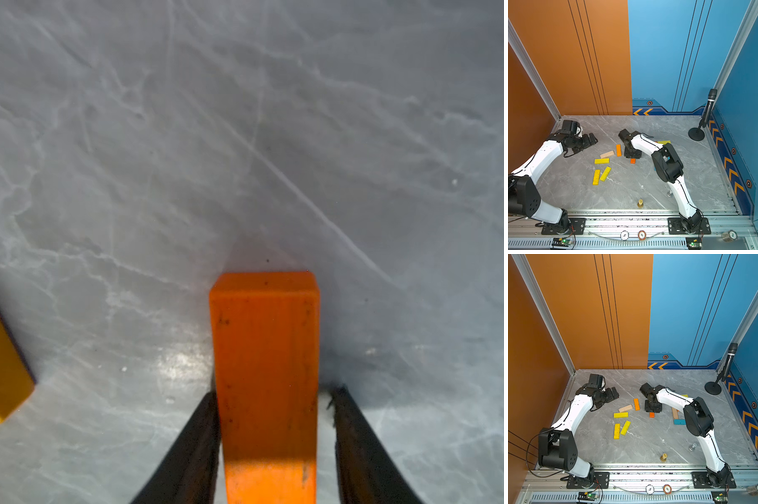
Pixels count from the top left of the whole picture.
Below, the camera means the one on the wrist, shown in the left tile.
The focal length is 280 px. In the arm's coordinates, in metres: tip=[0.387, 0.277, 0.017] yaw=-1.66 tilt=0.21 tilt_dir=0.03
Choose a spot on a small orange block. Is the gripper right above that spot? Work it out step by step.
Small orange block: pixel (264, 332)
Spot straight below the gripper: (280, 408)
Gap right in the picture ≈ -0.004 m
Gap up in the picture ≈ 0.033 m
Picture right, in the arm's axes = (cos(yaw), sin(yaw)) = (cos(-1.66), sin(-1.66)) = (-0.089, -0.996)
Picture up, in the arm's axes = (-sin(yaw), cos(yaw)) = (0.996, -0.089)
Move = gap right · picture right + gap up · picture up = -0.004 · (-0.089, -0.996) + 0.033 · (0.996, -0.089) = (0.033, 0.001) m
Target = tip + move = (0.387, 0.277) + (0.033, 0.001) = (0.420, 0.278) m
Length of the move = √(0.033² + 0.001²) = 0.033 m
Lined up (within 0.02 m)? 0.033 ≥ 0.02, so no
